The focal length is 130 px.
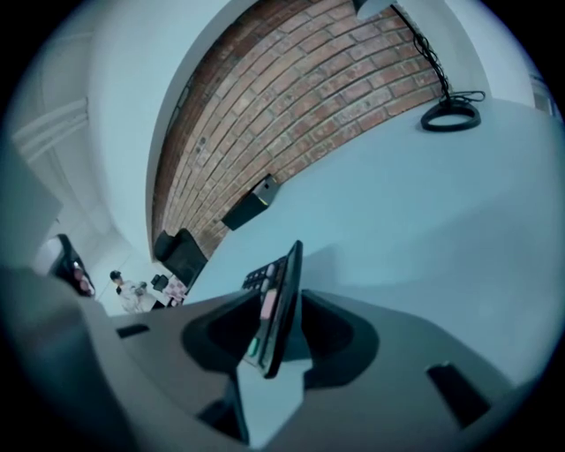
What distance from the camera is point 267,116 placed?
1.414ft

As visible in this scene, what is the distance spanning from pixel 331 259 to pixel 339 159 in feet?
1.130

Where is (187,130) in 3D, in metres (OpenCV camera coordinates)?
(-0.491, -0.489, 0.507)

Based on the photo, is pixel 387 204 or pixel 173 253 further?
pixel 173 253

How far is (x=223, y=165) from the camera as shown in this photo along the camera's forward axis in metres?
0.613

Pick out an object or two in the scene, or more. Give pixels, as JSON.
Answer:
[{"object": "calculator", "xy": [281, 301]}]

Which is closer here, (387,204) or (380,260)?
(380,260)

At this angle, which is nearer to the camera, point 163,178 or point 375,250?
point 375,250

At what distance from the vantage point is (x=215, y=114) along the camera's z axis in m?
0.446

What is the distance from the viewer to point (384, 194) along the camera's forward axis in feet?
0.551

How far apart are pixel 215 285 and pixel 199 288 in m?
0.150

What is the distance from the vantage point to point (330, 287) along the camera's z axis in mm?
138

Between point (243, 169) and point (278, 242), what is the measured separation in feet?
1.597

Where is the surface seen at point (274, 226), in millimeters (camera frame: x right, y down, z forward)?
(-21, 4, 346)

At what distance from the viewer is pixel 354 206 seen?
200 mm

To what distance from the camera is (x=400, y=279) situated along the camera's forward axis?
91 millimetres

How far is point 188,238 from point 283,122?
99.3cm

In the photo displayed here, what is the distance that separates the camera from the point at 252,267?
27.7 cm
